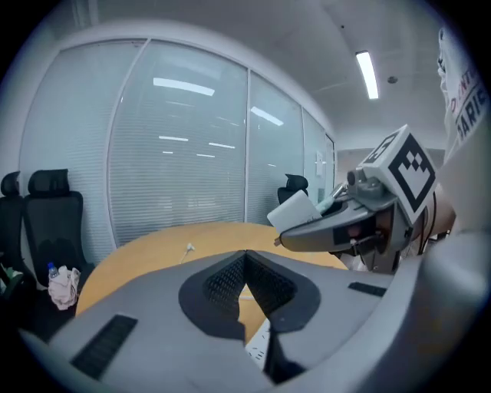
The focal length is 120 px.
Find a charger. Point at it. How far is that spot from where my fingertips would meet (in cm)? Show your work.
Where the fingertips would meet: pixel (252, 247), depth ≈ 11.0 cm
Charger: pixel (298, 209), depth ≈ 12.7 cm
Forward = object depth − fingertip depth = 12.7 − 11.0 = 1.7 cm
Right of the fingertips ≈ 5.5 cm
Down from the fingertips ≈ -3.5 cm
Straight-line distance = √(forward² + right² + down²) = √(1.7² + 5.5² + (-3.5)²) = 6.7 cm
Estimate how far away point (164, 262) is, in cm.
35.3
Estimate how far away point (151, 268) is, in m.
0.31
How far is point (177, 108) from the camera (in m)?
0.66
